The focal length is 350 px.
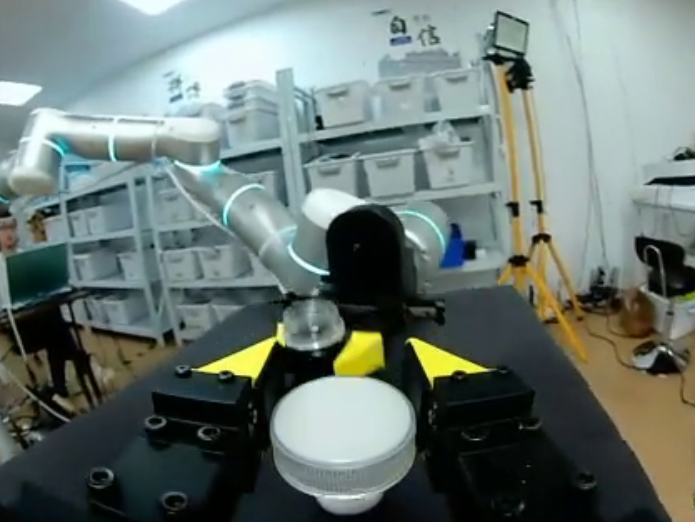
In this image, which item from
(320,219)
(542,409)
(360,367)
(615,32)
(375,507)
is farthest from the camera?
(615,32)

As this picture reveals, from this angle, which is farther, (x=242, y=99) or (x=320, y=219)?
(x=242, y=99)

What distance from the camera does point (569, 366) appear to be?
0.380 metres

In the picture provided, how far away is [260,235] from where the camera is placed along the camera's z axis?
0.529 meters

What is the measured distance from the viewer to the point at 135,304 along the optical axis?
8.103ft

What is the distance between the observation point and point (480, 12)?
1.869 meters

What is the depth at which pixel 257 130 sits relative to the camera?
74.60 inches

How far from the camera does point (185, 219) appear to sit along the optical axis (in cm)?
214.4

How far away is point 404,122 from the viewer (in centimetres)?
181.4

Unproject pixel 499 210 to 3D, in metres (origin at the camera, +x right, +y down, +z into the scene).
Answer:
(0.934, -0.292, 2.005)

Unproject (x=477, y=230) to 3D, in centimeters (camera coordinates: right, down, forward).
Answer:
(83.8, -18.2, 215.4)

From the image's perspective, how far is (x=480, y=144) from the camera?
191.5cm

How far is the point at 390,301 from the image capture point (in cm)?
29.1

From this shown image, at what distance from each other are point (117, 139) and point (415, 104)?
5.372 feet

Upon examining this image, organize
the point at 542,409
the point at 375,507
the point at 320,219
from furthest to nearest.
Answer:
1. the point at 320,219
2. the point at 542,409
3. the point at 375,507

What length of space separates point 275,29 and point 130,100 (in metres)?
1.659

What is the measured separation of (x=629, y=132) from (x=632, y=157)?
180 millimetres

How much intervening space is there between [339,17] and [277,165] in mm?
1255

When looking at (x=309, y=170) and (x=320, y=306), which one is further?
(x=309, y=170)

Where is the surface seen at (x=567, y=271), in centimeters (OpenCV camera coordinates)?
(153.7, 10.6, 211.9)

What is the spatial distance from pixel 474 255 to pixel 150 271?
217.8 cm

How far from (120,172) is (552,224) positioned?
305.1cm

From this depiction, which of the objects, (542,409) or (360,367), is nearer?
(360,367)
